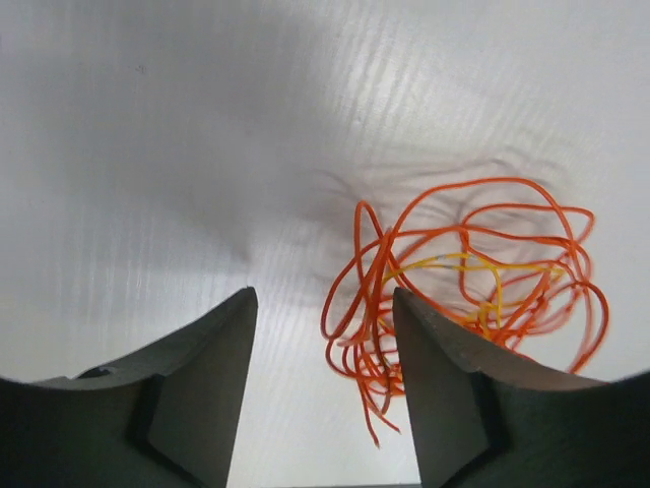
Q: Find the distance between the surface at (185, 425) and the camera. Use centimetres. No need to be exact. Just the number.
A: 7
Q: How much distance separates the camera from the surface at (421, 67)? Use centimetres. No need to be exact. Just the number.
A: 13
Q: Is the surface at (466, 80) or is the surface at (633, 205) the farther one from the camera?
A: surface at (633, 205)
